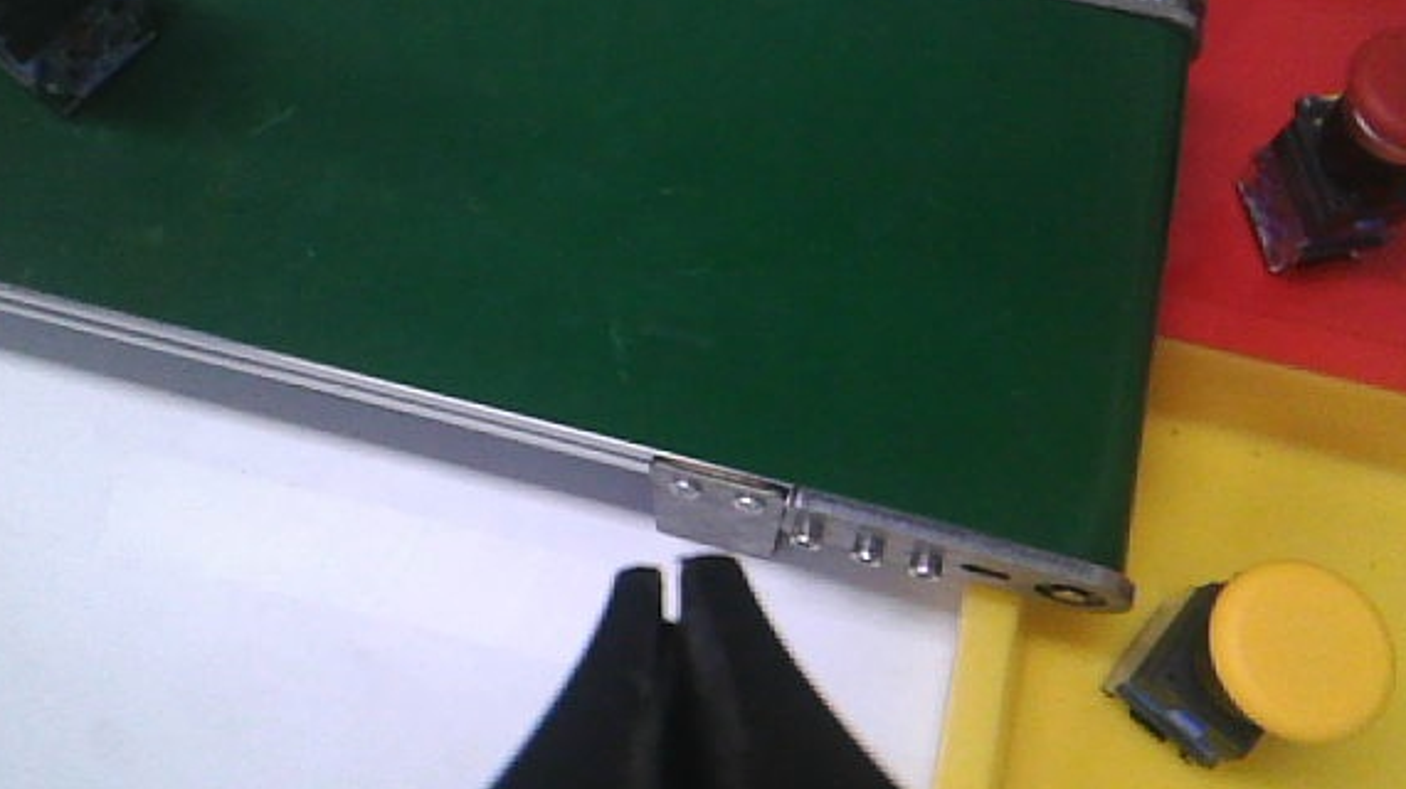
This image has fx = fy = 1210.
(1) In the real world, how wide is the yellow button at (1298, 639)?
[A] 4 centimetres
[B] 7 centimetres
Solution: [A]
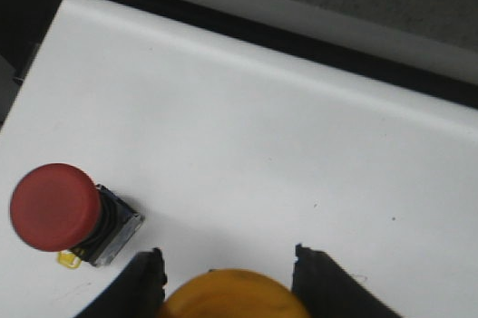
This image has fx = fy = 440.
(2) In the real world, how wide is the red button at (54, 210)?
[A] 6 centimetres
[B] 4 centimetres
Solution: [B]
